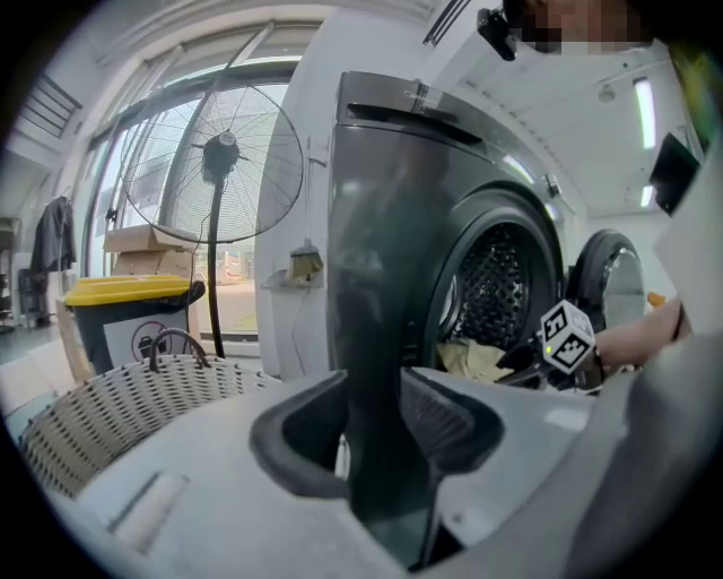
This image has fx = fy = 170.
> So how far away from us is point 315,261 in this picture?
approx. 77.9 centimeters
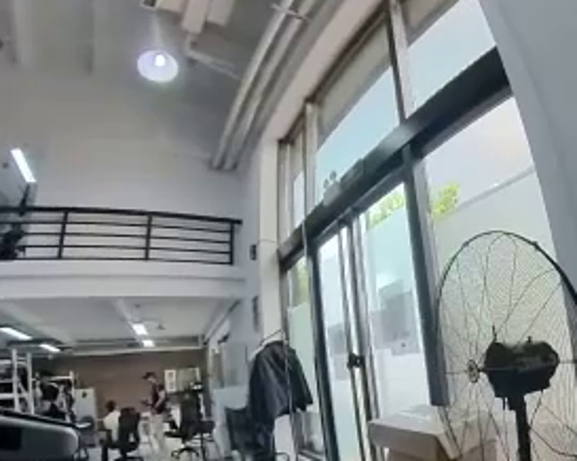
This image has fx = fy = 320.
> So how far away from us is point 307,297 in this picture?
approx. 352.3 centimeters
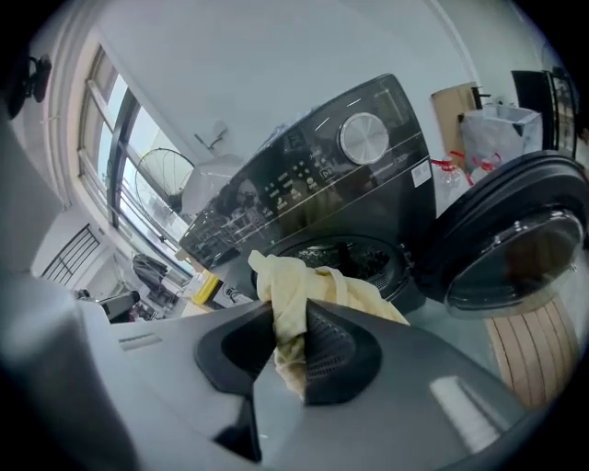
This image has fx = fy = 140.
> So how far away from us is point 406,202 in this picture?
approx. 18.7 centimeters
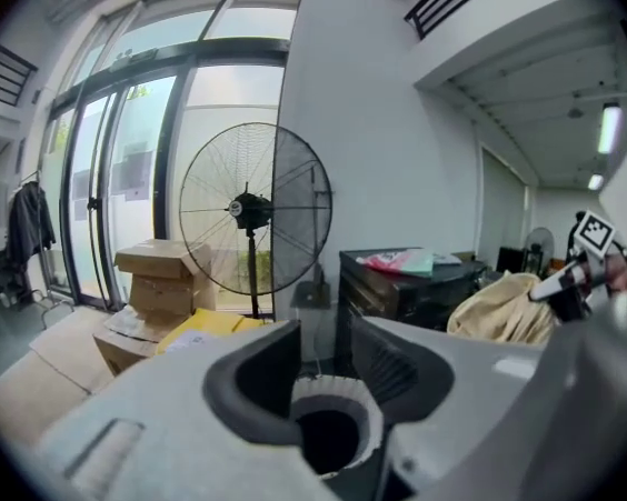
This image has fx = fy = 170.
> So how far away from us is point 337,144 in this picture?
approx. 101.6 centimeters
